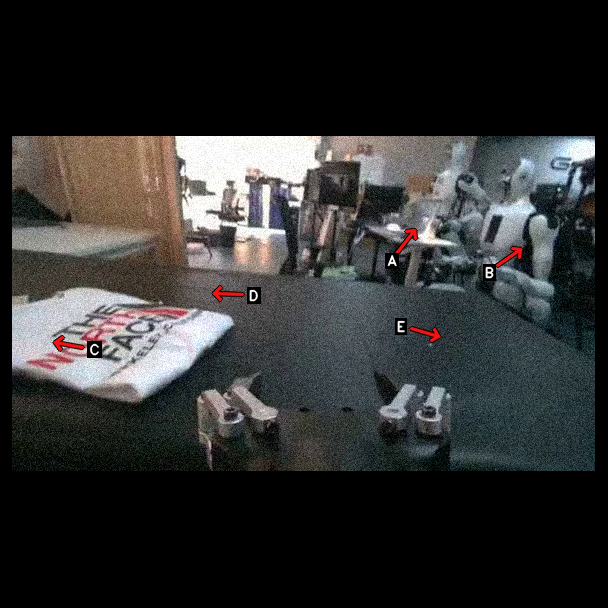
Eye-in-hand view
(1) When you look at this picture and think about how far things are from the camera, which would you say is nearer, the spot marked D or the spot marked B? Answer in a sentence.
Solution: It looks like the spot marked D is nearer.
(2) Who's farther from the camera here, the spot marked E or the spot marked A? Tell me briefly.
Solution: Probably the spot marked A.
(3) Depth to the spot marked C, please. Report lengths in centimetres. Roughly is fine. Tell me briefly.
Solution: About 35 centimeters.
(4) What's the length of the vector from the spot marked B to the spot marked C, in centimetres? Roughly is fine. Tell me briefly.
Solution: About 215 centimeters.
